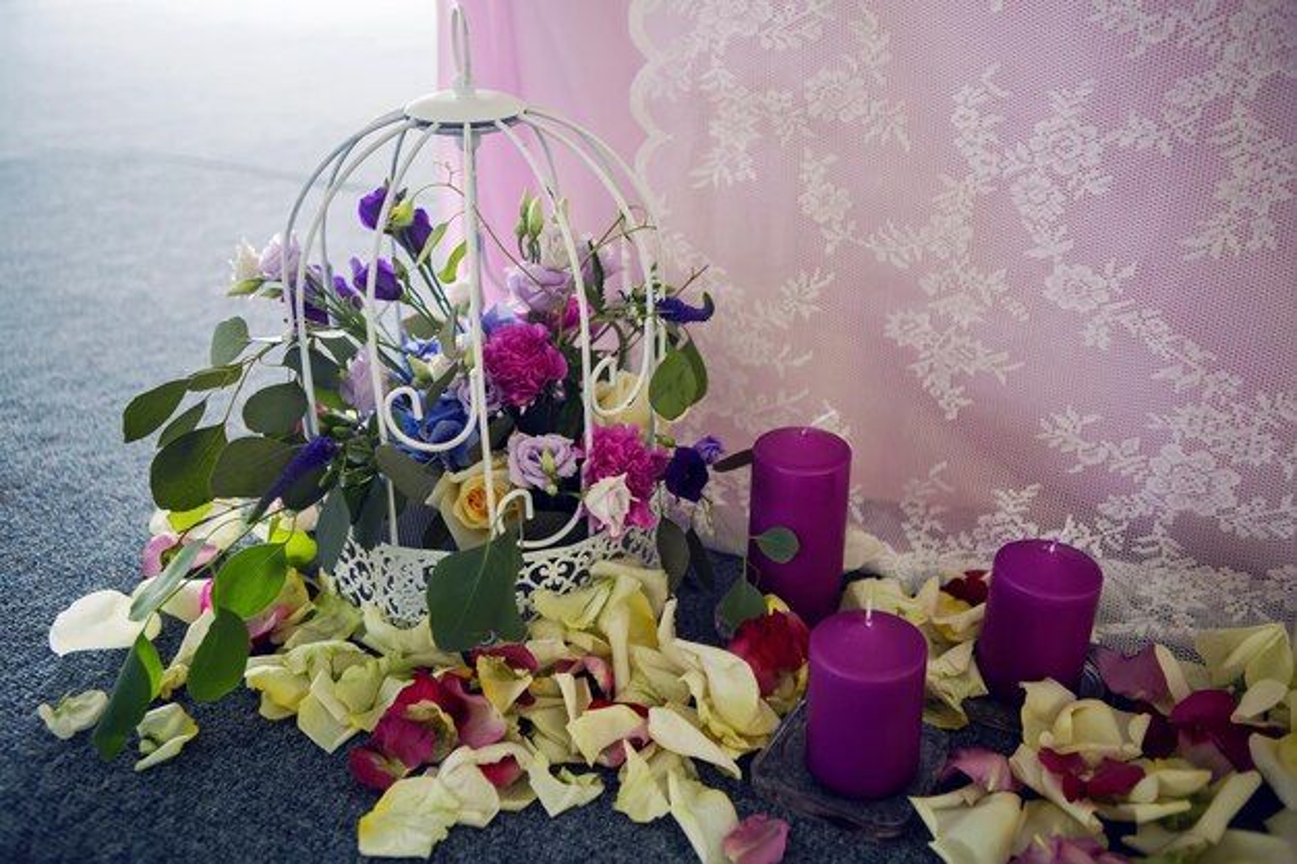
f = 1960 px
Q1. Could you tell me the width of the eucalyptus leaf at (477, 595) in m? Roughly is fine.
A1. 0.06 m

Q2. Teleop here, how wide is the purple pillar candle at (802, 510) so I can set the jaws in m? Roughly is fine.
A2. 0.06 m

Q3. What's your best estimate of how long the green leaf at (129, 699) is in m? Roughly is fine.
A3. 0.07 m

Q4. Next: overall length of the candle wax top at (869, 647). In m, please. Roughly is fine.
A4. 0.06 m

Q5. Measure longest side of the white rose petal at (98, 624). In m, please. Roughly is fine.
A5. 0.07 m

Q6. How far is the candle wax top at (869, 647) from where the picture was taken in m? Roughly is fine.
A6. 1.07 m

